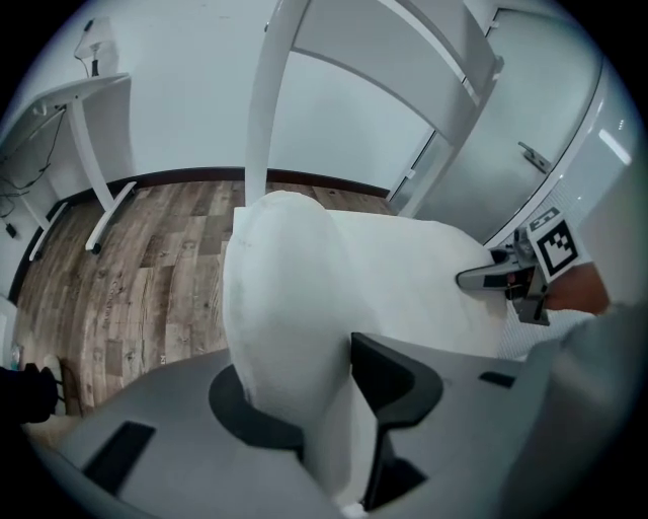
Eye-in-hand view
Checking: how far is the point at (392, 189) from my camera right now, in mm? Maybe 1407 mm.
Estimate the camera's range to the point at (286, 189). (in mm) That's 1044 mm.
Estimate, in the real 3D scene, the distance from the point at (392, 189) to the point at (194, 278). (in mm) Close to 1706 mm.
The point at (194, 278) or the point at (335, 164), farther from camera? The more distant is the point at (335, 164).
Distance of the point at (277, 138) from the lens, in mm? The depth is 826 mm.
